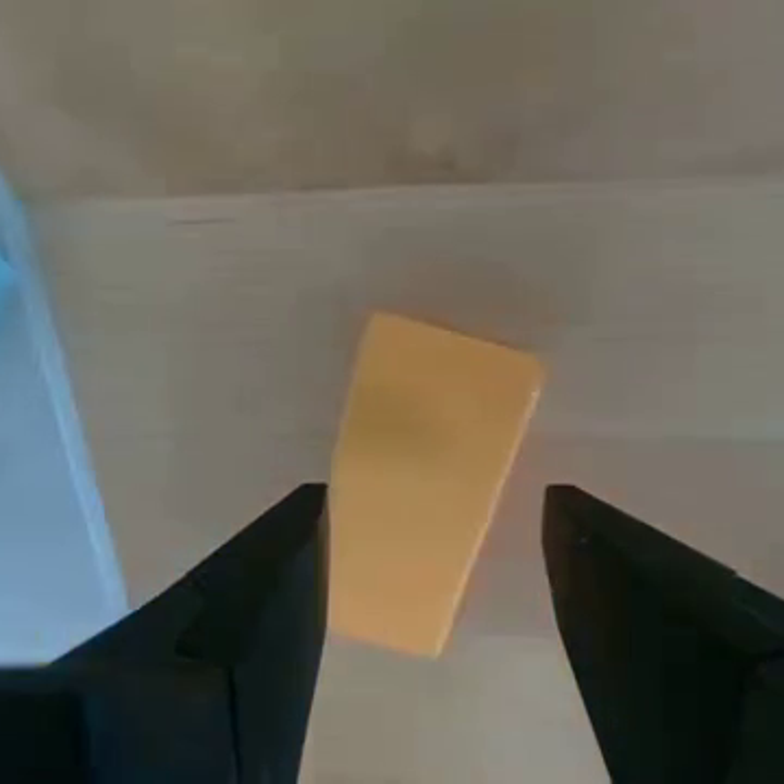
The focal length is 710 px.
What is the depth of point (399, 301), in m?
0.12
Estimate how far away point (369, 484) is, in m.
0.12
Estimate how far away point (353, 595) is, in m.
0.13
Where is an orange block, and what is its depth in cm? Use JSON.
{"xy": [434, 478], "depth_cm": 11.9}
